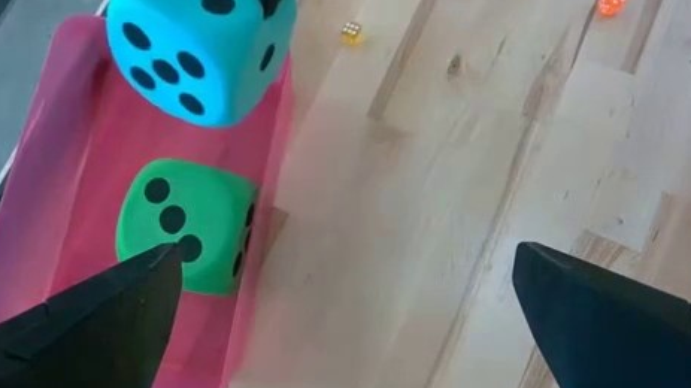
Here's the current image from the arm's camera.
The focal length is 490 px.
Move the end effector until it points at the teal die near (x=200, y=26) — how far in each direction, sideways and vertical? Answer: left by 6.1 centimetres / up by 4.4 centimetres
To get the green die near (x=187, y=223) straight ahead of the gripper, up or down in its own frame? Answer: down
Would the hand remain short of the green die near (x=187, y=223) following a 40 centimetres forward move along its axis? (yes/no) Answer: no
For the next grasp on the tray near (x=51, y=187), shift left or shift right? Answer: left
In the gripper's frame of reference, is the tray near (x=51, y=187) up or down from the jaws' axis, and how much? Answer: down by 8.5 centimetres
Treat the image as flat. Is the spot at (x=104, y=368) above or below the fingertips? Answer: below
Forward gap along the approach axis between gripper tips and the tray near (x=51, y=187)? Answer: 26.4 centimetres
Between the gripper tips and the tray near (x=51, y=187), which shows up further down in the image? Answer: the gripper tips
